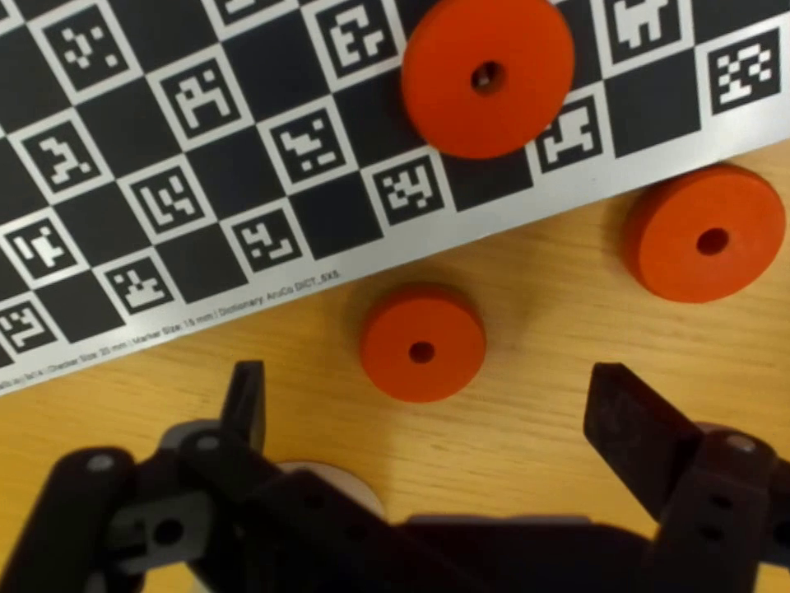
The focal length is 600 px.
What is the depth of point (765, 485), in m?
0.101
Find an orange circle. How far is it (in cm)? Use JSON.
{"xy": [421, 380], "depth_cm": 17.8}
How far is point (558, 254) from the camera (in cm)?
17.0
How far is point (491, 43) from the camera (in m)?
0.129
